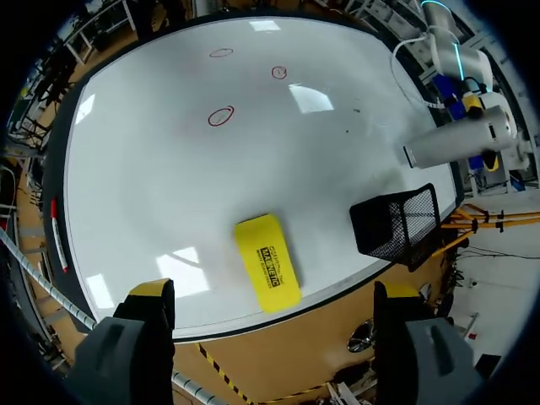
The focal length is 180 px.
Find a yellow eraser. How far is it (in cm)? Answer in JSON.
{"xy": [259, 236], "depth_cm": 18.1}
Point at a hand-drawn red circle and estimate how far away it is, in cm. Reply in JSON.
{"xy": [222, 116], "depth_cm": 21.0}
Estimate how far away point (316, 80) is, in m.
0.24
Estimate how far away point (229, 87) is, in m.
0.21
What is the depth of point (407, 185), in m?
0.26
